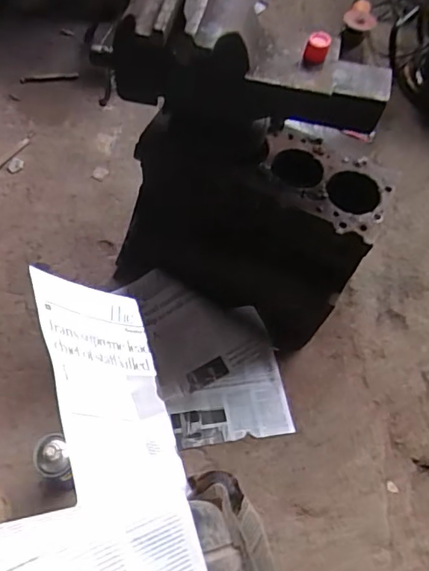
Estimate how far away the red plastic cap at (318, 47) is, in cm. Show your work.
Opposite edges: (322, 31), (310, 69)
Physical span ≈ 6.0 cm
Span in pixels = √((322 − 310)² + (69 − 31)²) = 40 px
Focal length ≈ 500 px
Depth = focal length × physical span ÷ span in pixels = 500 × 6.0 ÷ 40 = 75.0 cm
